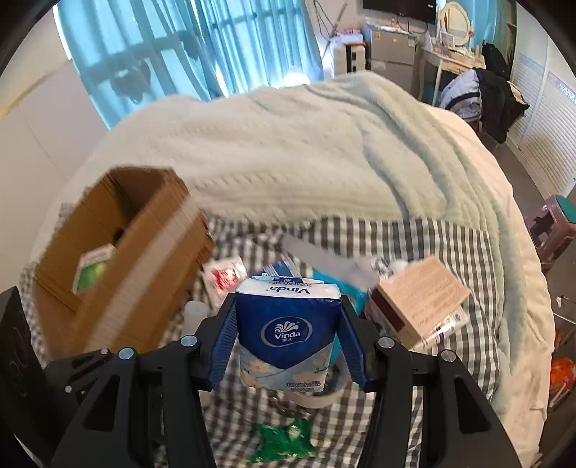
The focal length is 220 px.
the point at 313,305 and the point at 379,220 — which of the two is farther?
the point at 379,220

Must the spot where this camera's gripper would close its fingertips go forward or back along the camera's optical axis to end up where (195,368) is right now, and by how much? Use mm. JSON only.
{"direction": "back", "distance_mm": 65}

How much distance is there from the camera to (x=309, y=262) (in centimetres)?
28.6

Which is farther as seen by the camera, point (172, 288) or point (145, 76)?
point (145, 76)

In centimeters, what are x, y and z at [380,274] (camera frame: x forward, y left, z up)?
(24.5, -11.0, -3.7)

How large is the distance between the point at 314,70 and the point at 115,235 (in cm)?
157.7

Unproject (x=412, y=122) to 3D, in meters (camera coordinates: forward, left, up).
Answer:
(0.392, -0.281, 0.269)

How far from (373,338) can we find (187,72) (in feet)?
5.38

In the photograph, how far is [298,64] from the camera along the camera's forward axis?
1.20m

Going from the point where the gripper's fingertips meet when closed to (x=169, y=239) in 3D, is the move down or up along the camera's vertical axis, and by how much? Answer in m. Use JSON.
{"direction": "up", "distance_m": 0.040}

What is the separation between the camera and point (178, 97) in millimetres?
600

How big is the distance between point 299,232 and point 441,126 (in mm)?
437

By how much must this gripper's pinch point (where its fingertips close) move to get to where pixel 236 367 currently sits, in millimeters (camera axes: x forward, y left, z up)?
(106, 63, -114)

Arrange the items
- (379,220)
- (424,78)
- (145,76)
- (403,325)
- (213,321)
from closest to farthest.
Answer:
(213,321), (403,325), (379,220), (145,76), (424,78)

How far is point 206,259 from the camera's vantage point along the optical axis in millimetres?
317

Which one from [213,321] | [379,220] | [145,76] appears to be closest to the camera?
[213,321]

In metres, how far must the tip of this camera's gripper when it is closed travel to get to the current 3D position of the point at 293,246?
0.19

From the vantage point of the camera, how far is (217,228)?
353mm

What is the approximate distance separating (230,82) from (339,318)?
1.77m

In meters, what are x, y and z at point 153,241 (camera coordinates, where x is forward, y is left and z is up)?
(0.213, 0.147, 0.001)

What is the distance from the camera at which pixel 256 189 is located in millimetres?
359

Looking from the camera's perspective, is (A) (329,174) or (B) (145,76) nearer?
(A) (329,174)

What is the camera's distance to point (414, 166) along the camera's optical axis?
346mm

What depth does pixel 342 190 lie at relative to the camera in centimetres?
32.9

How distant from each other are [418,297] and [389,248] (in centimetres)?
11.3

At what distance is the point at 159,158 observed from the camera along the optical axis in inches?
17.13

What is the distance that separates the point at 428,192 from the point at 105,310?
1.557 ft
